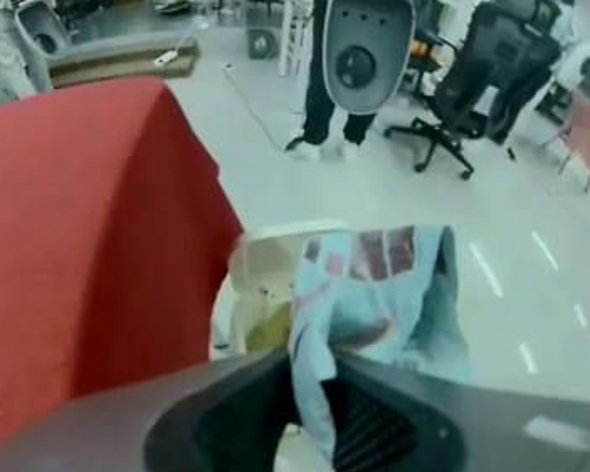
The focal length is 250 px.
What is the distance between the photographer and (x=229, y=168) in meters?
1.28

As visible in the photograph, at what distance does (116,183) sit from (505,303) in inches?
59.57

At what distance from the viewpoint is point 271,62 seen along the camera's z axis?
7.323 ft

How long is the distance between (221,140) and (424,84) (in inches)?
51.70

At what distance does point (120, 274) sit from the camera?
101 millimetres

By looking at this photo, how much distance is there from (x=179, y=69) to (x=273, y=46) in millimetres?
1057

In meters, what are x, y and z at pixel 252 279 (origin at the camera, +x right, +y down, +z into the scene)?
(-0.072, 0.075, 0.428)

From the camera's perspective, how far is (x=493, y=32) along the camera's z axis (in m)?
0.76

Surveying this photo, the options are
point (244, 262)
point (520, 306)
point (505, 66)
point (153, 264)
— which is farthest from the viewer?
point (520, 306)

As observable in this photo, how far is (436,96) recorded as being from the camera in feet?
3.97

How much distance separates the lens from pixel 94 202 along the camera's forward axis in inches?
3.99

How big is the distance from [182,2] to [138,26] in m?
0.92

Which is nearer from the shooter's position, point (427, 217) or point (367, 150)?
point (427, 217)

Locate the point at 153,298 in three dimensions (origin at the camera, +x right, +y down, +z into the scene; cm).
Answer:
(-8.2, 3.7, 13.5)

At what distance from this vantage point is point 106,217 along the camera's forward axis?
0.10 m

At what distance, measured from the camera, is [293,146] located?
1393 mm

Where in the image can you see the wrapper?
(379, 294)

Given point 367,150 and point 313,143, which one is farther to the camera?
point 367,150

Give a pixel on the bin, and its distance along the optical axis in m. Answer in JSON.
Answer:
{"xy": [254, 264], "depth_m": 0.368}
